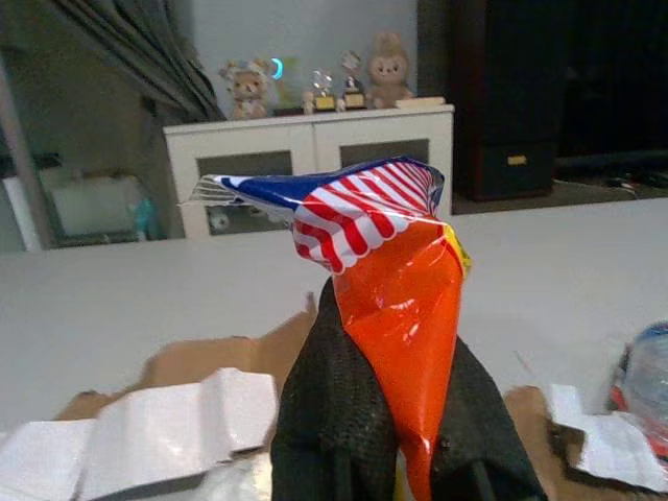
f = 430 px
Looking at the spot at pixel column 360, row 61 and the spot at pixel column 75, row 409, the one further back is the spot at pixel column 360, row 61.
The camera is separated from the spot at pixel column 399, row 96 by 1275 millimetres.
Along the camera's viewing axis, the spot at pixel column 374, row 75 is 1261 millimetres out.
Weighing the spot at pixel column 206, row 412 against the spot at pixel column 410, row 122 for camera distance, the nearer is the spot at pixel column 206, row 412.
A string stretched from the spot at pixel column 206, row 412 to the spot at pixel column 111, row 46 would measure 1261 millimetres.
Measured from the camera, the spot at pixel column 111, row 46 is 1188 millimetres away.
